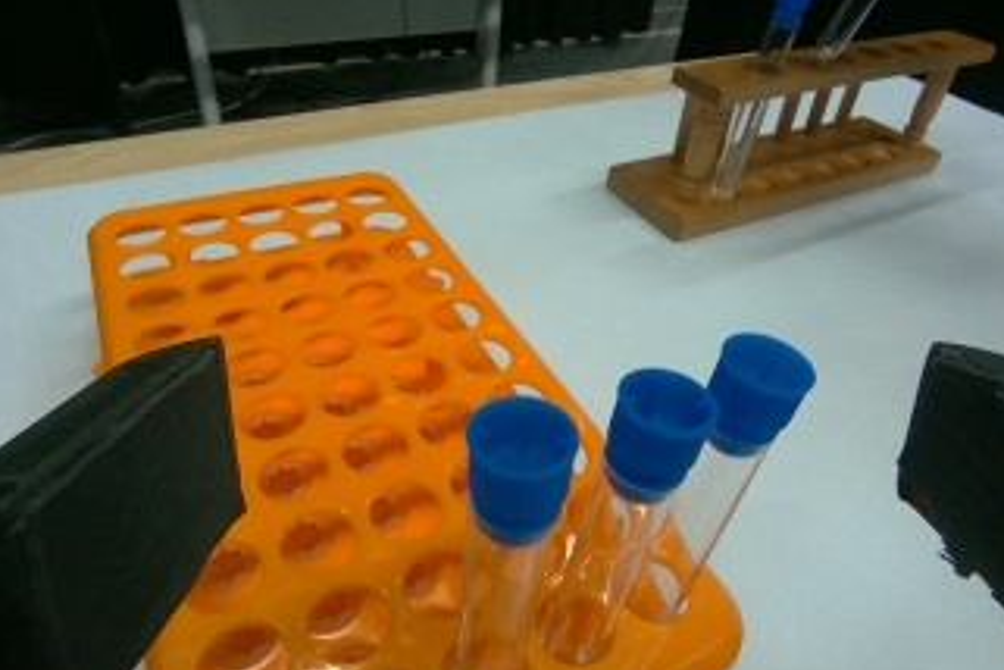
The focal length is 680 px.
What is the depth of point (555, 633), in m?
0.148
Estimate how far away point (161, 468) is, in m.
0.070
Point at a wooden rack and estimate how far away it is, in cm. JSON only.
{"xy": [824, 158], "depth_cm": 44.4}
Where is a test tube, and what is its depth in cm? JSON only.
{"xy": [661, 424], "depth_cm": 11.0}
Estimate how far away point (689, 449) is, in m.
0.106
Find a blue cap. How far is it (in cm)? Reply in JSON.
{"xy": [520, 427], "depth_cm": 10.0}
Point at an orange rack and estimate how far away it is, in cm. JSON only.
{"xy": [308, 267], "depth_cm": 25.2}
